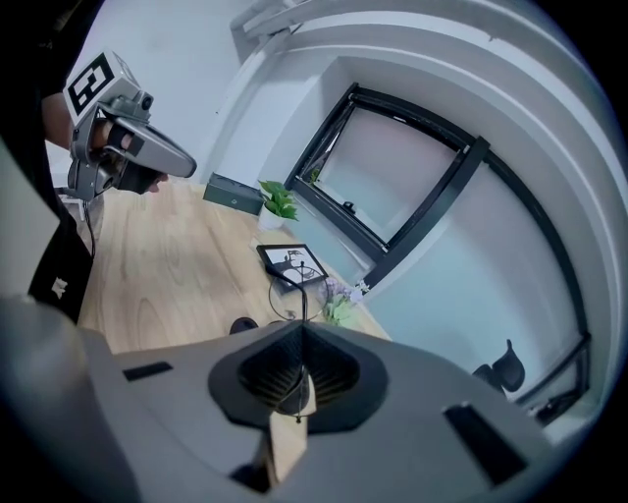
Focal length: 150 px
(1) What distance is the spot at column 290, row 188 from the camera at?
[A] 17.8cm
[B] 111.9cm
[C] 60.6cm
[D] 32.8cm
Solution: B
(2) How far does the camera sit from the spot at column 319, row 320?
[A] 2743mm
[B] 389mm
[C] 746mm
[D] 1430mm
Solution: B
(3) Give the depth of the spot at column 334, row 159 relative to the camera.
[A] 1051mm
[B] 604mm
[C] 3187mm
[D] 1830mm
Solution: A
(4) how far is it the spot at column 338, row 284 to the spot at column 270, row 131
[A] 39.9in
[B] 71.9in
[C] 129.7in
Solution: A
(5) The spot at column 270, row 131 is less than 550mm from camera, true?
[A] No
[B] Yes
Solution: A
